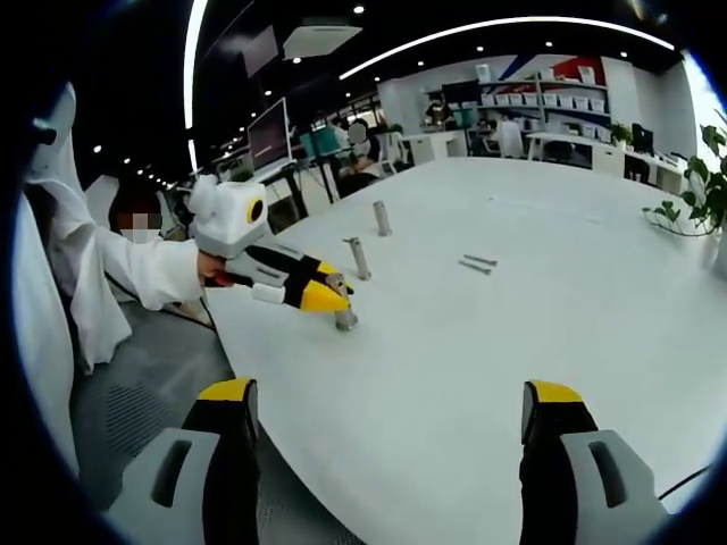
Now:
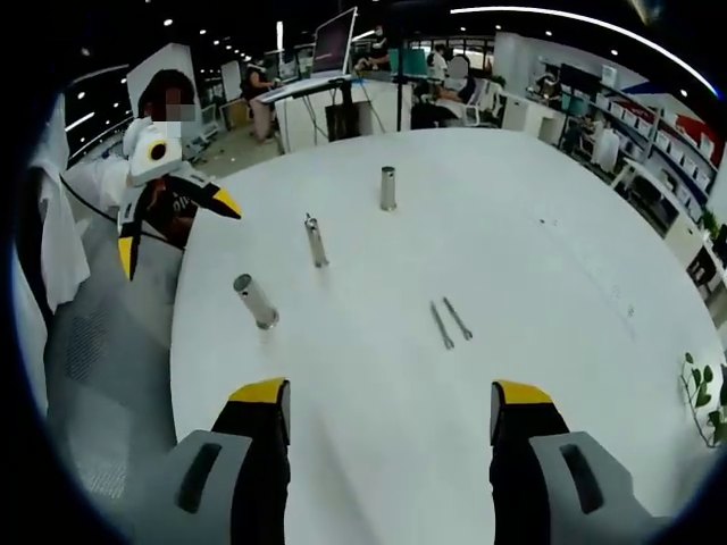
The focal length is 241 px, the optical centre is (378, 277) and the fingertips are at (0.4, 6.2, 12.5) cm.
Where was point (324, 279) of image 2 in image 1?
[375, 284]
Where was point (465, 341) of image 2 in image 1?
[495, 267]
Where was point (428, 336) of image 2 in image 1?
[470, 275]
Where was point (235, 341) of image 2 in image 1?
[326, 351]
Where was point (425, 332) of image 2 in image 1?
[466, 274]
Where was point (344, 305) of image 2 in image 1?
[403, 288]
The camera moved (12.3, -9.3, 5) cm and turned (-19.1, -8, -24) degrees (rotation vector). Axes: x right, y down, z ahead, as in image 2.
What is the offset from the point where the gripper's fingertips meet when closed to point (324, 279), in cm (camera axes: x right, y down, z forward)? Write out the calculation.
Same point in image 1: (375, 284)
Lens distortion: small
Without the rotation = (375, 284) rotated by (19.1, 8, 24) degrees = (423, 209)
Parallax in x = 423 - 324 = 99 px
Pixels from centre = 423 - 378 = 45 px
Depth = (focal length * move right - pixels from centre * move ahead) / parallax = (241 * 12.3 - 45 * 5) / 99 = (2964.3 - 225) / 99 = 2739.3 / 99 = 27.7 cm
Right of the camera = (x - centre x) * depth / focal length = (324 - 378) * 27.7 / 241 = -6.2 cm
Down from the camera = (y - centre y) * depth / focal length = (279 - 277) * 27.7 / 241 = 0.2 cm
From the fingertips = (right, down, depth) - fingertips = (-6.2, 0.2, 27.7) - (0.4, 6.2, 12.5) = (-6.6, -6.0, 15.2) cm
Would the fingertips close on that exact spot? no
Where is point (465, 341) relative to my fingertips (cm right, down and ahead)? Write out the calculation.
Same point in image 1: (495, 267)
Lens distortion: small
Without the rotation = (495, 267) rotated by (19.1, 8, 24) degrees = (555, 245)
Parallax in y = 245 - 341 = -96 px
Pixels from centre = 245 - 277 = -32 px
Depth = (focal length * move down - pixels from centre * move ahead) / parallax = (241 * (-9.3) - (-32) * 5) / (-96) = (-2241.3 - (-160)) / (-96) = -2081.3 / (-96) = 21.7 cm
Right of the camera ~ 8.4 cm
Down from the camera ~ 6.1 cm
From the fingertips = (right, down, depth) - fingertips = (8.4, 6.1, 21.7) - (0.4, 6.2, 12.5) = (8.0, -0.1, 9.2) cm
Would the fingertips close on that exact spot? no
